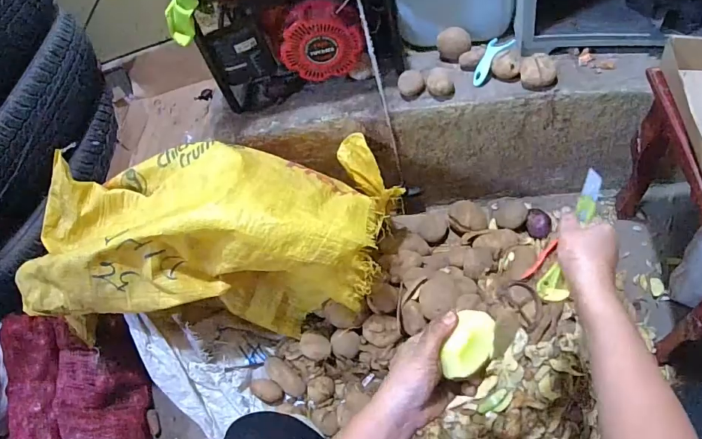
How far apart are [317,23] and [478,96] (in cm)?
32.4

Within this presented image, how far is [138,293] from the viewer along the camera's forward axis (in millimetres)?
711

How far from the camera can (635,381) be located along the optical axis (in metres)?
0.307

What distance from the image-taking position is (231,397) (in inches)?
33.87

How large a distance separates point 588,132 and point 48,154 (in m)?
1.186

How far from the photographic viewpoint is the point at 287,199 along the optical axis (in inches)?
28.09

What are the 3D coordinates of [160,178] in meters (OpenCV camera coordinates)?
(-0.373, -0.076, 0.828)

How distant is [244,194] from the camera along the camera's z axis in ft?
2.256

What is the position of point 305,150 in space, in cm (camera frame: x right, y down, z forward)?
(-9.3, -13.6, 91.1)

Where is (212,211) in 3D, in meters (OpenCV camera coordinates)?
(-0.209, -0.012, 0.661)

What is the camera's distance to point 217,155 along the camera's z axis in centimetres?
76.2

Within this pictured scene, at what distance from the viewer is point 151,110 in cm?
129.5

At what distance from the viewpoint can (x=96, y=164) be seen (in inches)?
40.10

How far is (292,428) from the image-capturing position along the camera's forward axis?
49.5 cm
